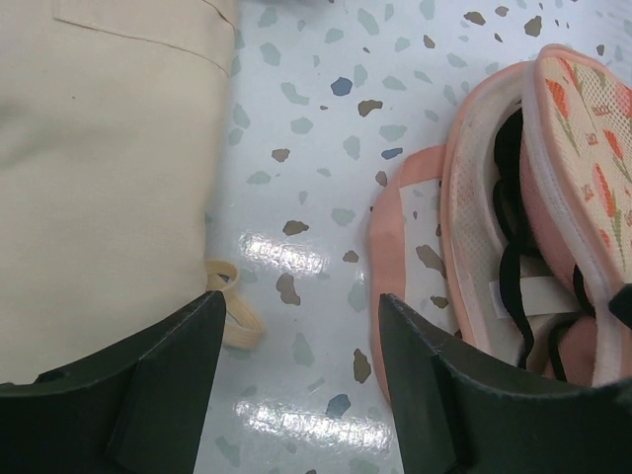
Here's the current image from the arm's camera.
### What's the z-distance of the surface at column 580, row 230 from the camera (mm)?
The camera is 162mm from the surface at column 580, row 230.

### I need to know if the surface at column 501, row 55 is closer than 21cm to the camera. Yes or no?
no

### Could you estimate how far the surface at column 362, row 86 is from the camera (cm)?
Approximately 25.2cm.

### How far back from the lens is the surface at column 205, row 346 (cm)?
It's roughly 12.5cm from the lens.

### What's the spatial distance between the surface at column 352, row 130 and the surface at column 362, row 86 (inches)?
~1.3in

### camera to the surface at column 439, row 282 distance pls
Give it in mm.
It's about 249mm away.

